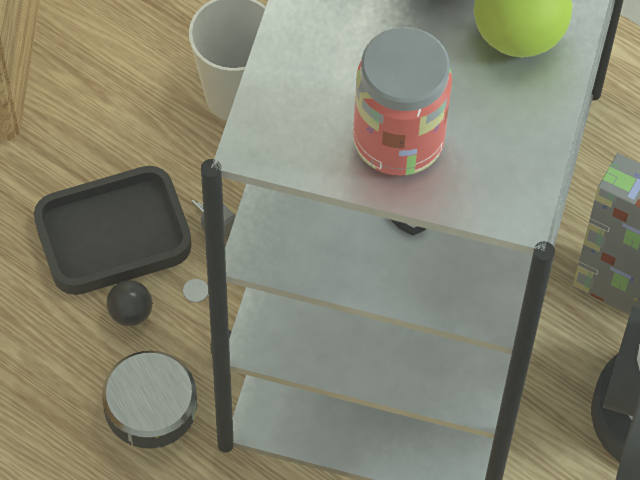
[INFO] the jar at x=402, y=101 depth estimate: 1.55 m
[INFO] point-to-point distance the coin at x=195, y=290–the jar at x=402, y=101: 0.65 m
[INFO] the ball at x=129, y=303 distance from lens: 2.12 m
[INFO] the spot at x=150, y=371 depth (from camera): 2.09 m
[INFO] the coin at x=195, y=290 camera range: 2.17 m
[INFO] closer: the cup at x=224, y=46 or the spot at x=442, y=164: the spot at x=442, y=164
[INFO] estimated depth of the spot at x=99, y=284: 2.16 m
